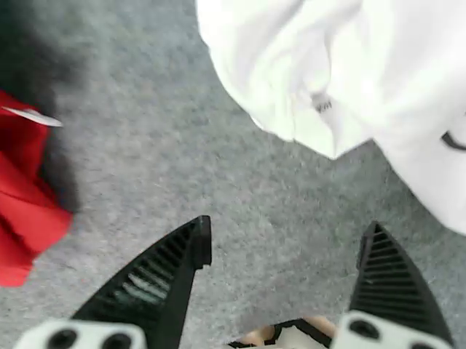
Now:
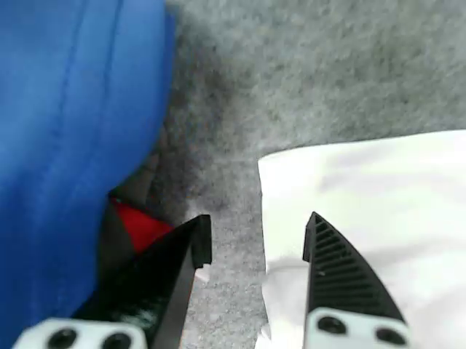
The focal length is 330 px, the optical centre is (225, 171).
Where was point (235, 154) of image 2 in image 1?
[72, 31]
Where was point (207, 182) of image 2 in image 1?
[59, 64]
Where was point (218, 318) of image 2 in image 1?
[117, 219]
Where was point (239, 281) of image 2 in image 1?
[122, 173]
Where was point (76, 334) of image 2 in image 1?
on the gripper
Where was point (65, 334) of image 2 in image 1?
on the gripper
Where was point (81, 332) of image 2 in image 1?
on the gripper
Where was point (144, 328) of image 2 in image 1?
on the gripper
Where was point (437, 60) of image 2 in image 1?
out of view
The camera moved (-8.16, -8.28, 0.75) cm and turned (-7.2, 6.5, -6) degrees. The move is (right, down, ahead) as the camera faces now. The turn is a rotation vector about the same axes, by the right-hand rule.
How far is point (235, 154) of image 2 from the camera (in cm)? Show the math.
Same point in image 1: (72, 31)
Lens distortion: small
Corrected for the turn = (72, 31) rotated by (7.2, -6.5, 6) degrees = (31, -52)
Parallax in y = -52 − 154 = -206 px
Pixels from centre = -52 − 171 = -223 px
Depth = (focal length × move down − pixels from centre × move ahead) / parallax = (330 × (-8.28) − (-223) × 0.75) / (-206) = (-2732.4 − (-167.25)) / (-206) = -2565.15 / (-206) = 12.5 cm
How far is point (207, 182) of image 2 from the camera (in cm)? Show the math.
Same point in image 1: (59, 64)
Lens distortion: small
Corrected for the turn = (59, 64) rotated by (7.2, -6.5, 6) degrees = (14, -15)
Parallax in y = -15 − 182 = -197 px
Pixels from centre = -15 − 171 = -186 px
Depth = (focal length × move down − pixels from centre × move ahead) / parallax = (330 × (-8.28) − (-186) × 0.75) / (-197) = (-2732.4 − (-139.5)) / (-197) = -2592.9 / (-197) = 13.2 cm
